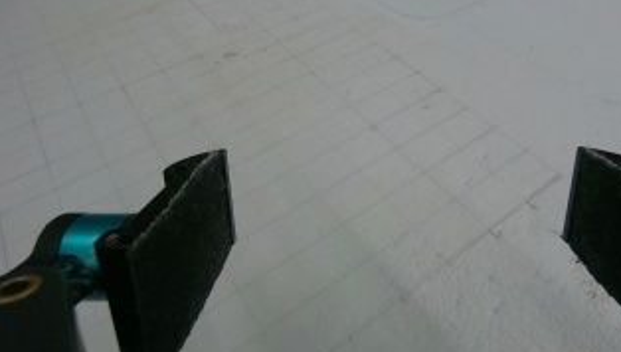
Question: Compared with point column 254, row 269, is point column 46, row 12 closer to the camera? (yes/no)
Answer: no

Question: Give me the range from the camera to point column 438, row 131. (in inches) Answer in a sentence.
Answer: The estimated depth of point column 438, row 131 from the camera is 8.4 in.

Question: Out of point column 477, row 125 and point column 159, row 62, which one is the farther away? Answer in a sentence.
Answer: Given point column 477, row 125 and point column 159, row 62, the farther one from the lens is point column 159, row 62.

Question: If you stretched a string from point column 46, row 12 straight to point column 190, row 48, how long would it be? (in inches) Answer in a sentence.
Answer: The straight-line distance between point column 46, row 12 and point column 190, row 48 is 5.2 in.

Question: What's the camera depth reading for point column 190, row 48? (in inches) Answer in a sentence.
Answer: Point column 190, row 48 is at a depth of 11.1 in.

Question: how far away is point column 115, row 95 from the camera in this shot
(in inches) Answer in a sentence.
Answer: From the viewpoint of this photo, point column 115, row 95 is 10.1 in away.

Question: Calculate the distance from point column 254, row 269 to point column 438, row 131. (in inches) Answer in a sentence.
Answer: The actual distance between point column 254, row 269 and point column 438, row 131 is close to 4.4 in.

Question: Give me the direct distance from point column 159, row 62 to point column 115, row 95. (in inches) Answer in a sentence.
Answer: The straight-line distance between point column 159, row 62 and point column 115, row 95 is 1.4 in.

